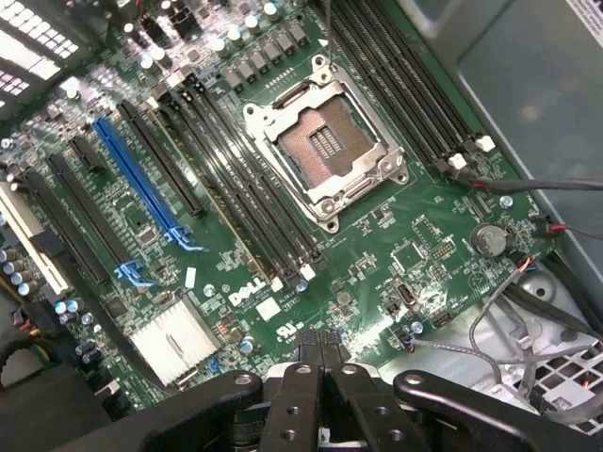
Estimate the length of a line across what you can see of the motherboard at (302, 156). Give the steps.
Physical size ≈ 31.1 cm
Edges: (65, 326), (436, 61)
Size in the image = √((436 − 65)² + (326 − 61)²) = 456 px
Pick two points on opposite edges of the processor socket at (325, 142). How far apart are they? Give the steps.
Physical size ≈ 8.4 cm
Edges: (288, 89), (362, 195)
Size in the image = √((362 − 288)² + (195 − 89)²) = 129 px
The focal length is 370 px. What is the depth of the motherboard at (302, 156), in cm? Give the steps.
Depth = focal length × physical size ÷ size in the image = 370 × 31.1 ÷ 456 = 25.2 cm
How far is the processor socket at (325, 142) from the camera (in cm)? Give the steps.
Depth = focal length × physical size ÷ size in the image = 370 × 8.4 ÷ 129 = 24.1 cm
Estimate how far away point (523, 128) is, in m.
0.214
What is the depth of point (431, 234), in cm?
24.6
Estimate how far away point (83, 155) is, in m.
0.245
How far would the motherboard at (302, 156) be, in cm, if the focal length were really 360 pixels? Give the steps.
Depth = focal length × physical size ÷ size in the image = 360 × 31.1 ÷ 456 = 24.6 cm
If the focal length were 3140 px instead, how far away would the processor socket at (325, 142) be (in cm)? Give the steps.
Depth = focal length × physical size ÷ size in the image = 3140 × 8.4 ÷ 129 = 204.5 cm
